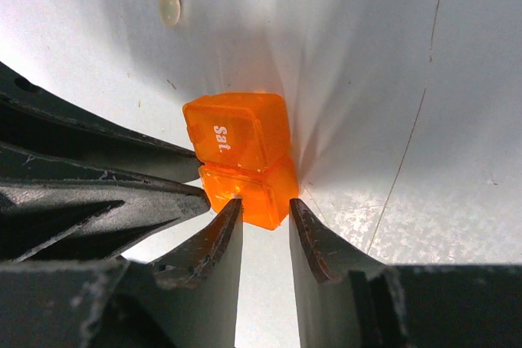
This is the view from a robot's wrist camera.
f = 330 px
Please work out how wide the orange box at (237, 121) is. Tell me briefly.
About 43 millimeters.

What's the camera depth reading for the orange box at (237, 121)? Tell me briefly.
Somewhere near 123 millimeters.

